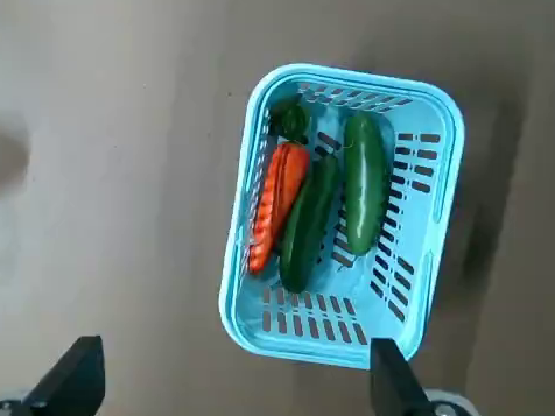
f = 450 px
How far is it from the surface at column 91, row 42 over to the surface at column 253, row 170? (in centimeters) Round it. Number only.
28

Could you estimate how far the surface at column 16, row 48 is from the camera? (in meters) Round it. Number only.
0.52

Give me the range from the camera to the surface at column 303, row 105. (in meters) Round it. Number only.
0.54

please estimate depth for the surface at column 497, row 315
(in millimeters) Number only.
609

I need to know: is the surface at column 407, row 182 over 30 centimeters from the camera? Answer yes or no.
Yes

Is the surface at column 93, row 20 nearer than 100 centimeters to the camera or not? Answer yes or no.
Yes

